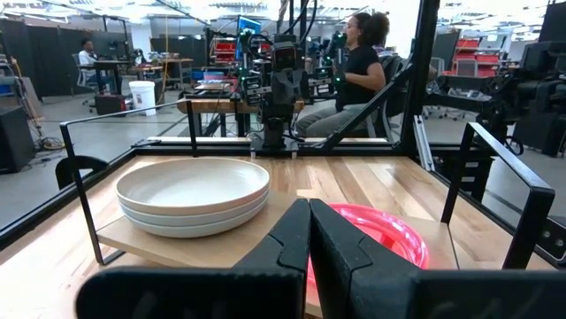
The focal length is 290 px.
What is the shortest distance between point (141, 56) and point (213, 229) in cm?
503.3

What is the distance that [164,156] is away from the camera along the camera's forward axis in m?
0.76

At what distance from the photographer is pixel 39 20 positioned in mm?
4129

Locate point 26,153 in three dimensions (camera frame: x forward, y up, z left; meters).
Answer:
(3.040, 0.089, 2.768)

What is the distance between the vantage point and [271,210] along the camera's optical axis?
0.41 m

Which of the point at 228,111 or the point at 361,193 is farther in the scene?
the point at 228,111

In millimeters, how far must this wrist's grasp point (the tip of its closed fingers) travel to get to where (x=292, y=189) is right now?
481

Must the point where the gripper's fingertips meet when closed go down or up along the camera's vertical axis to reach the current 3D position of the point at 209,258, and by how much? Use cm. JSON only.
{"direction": "down", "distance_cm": 8.5}

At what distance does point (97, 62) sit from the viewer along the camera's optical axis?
14.029 ft

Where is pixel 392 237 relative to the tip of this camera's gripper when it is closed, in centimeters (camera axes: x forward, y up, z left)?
(23.6, -7.3, -12.0)

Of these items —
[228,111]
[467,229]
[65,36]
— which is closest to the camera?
[467,229]

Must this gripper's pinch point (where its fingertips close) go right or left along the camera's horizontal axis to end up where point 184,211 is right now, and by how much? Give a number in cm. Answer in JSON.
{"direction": "left", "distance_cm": 11.8}

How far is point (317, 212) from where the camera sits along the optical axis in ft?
0.30

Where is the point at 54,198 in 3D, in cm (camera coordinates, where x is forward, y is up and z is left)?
(49.9, -6.5, 40.6)

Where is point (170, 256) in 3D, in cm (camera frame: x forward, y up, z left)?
(31.2, -10.3, 12.6)

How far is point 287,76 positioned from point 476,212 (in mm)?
431

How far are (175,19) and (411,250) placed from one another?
510.5 centimetres

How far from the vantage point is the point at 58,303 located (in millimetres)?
309

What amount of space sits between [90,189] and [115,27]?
4950 mm

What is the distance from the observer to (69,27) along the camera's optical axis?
425.1 cm

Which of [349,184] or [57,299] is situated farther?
[349,184]

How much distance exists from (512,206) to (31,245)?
3142 millimetres

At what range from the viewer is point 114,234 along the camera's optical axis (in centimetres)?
35.1

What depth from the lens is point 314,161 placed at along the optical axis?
2.465 feet

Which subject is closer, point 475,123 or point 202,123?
point 475,123

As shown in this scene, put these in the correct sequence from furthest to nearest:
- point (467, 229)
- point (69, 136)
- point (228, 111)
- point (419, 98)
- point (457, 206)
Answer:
1. point (228, 111)
2. point (419, 98)
3. point (457, 206)
4. point (467, 229)
5. point (69, 136)

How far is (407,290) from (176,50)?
508.8cm
